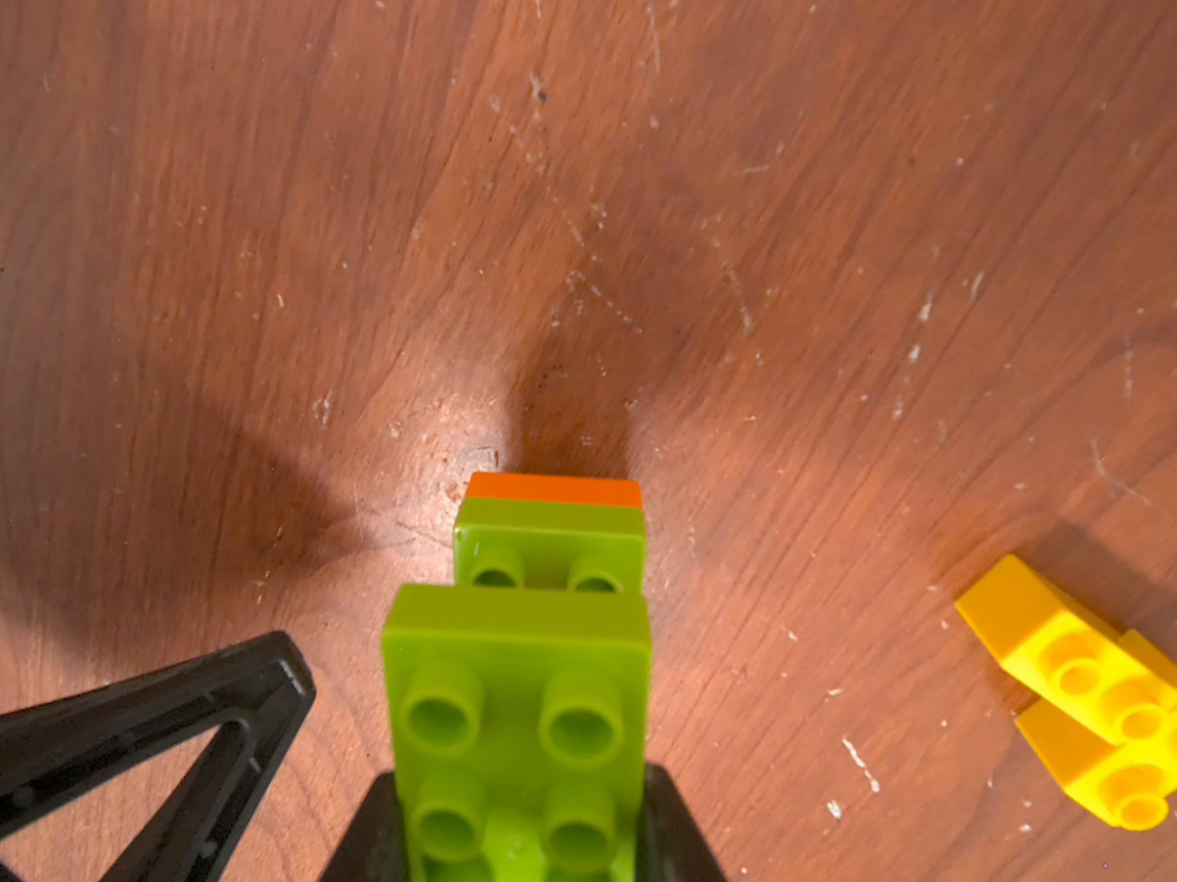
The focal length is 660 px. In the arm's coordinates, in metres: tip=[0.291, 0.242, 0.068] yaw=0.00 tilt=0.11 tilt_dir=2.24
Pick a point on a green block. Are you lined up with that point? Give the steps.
Green block: pixel (518, 673)
Where the gripper would land: (533, 810)
Gap right in the image ≈ -0.001 m
Gap up in the image ≈ 0.029 m
Image right, in the arm's axes = (cos(yaw), sin(yaw)) = (cos(0.00), sin(0.00)) = (1.000, 0.000)
Image up, in the arm's axes = (-sin(yaw), cos(yaw)) = (0.000, 1.000)
Move = gap right × image right + gap up × image up = -0.001 × (1.000, 0.000) + 0.029 × (0.000, 1.000) = (-0.001, 0.029) m
New position = tip + move = (0.291, 0.242) + (-0.001, 0.029) = (0.290, 0.271) m
Length of the move = √((-0.001)² + 0.029²) = 0.029 m
Lined up (within 0.02 m)? 0.029 ≥ 0.02, so no
